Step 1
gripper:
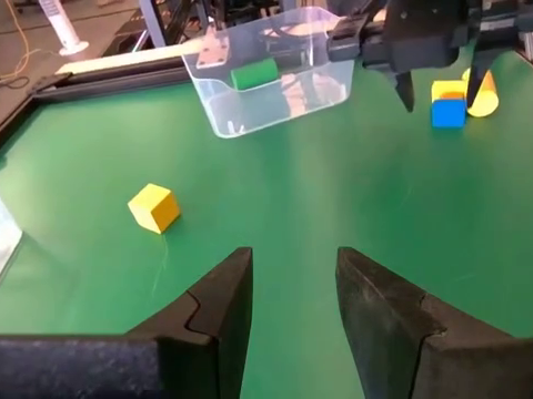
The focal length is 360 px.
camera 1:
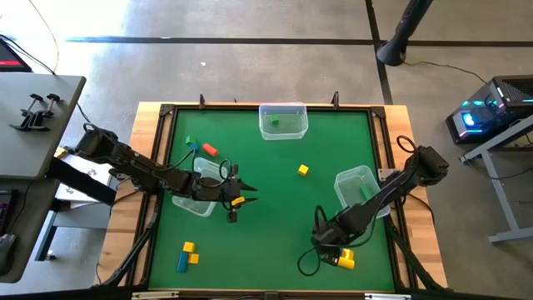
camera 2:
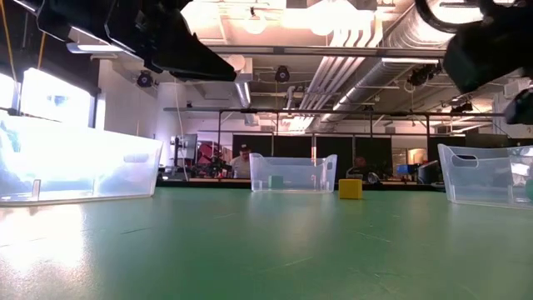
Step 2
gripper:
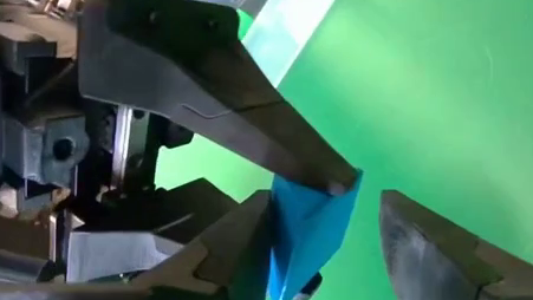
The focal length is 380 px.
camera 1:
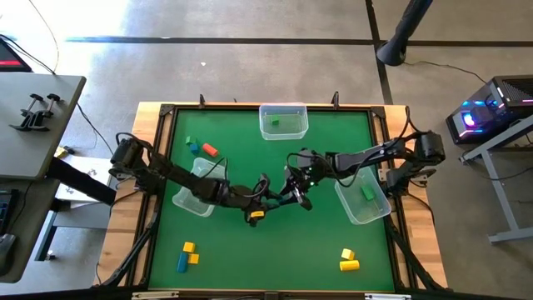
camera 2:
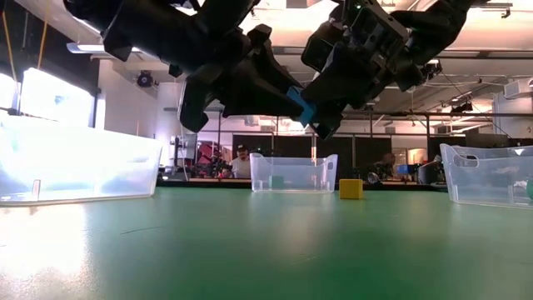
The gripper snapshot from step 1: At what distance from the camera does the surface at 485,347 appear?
about 4.6 centimeters

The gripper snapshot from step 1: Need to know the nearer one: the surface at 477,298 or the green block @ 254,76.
the surface at 477,298

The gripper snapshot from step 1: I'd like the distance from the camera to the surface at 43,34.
about 398.2 centimeters

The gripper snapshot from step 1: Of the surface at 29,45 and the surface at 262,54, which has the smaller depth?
the surface at 262,54

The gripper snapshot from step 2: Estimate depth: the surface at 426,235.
about 7.5 centimeters

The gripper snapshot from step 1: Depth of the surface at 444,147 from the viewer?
about 35.4 centimeters

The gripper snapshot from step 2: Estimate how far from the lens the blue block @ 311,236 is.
about 9.8 centimeters

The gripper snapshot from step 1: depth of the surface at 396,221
about 29.7 centimeters

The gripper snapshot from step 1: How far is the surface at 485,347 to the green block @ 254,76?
about 46.5 centimeters

